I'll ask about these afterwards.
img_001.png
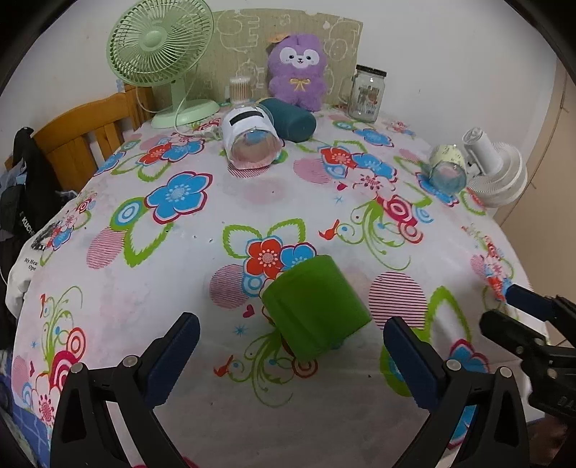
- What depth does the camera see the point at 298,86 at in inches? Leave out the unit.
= 15.7
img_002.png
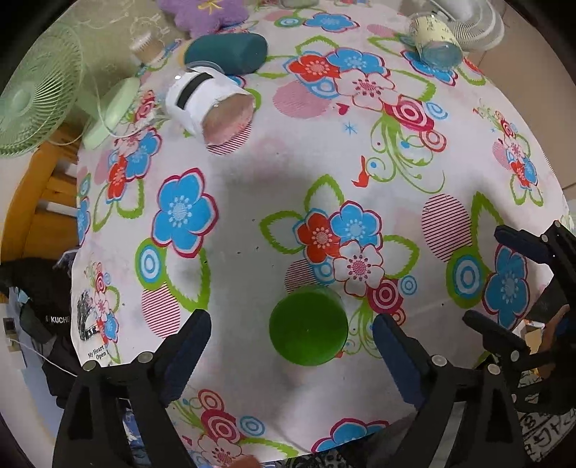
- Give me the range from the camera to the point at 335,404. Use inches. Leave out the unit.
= 6.4
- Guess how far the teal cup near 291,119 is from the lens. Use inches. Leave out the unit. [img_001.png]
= 11.3
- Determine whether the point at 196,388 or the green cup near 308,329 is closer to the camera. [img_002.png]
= green cup near 308,329
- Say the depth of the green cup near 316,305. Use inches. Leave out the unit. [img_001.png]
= 4.4
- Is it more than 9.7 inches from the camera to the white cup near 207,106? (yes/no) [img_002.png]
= no
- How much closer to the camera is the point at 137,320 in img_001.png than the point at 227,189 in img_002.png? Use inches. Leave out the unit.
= 2.3
